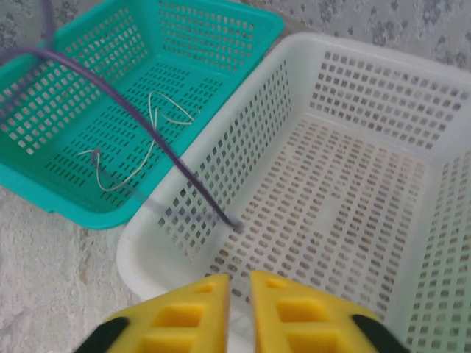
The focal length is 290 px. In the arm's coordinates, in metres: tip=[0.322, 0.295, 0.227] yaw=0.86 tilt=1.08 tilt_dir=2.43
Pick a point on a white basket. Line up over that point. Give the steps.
White basket: pixel (235, 147)
Going straight down, the gripper lands at: (242, 333)
Offset right in the image ≈ -0.002 m
Offset up in the image ≈ 0.180 m
Image right, in the arm's axes = (cos(yaw), sin(yaw)) = (cos(0.86), sin(0.86)) = (0.652, 0.758)
Image up, in the arm's axes = (-sin(yaw), cos(yaw)) = (-0.758, 0.652)
Move = offset right × image right + offset up × image up = -0.002 × (0.652, 0.758) + 0.180 × (-0.758, 0.652) = (-0.138, 0.116) m
Goal = tip + move = (0.322, 0.295) + (-0.138, 0.116) = (0.184, 0.411) m
Distance to move = √((-0.138)² + 0.116²) = 0.180 m
Lined up to begin with (within 0.02 m)? 0.180 ≥ 0.02, so no
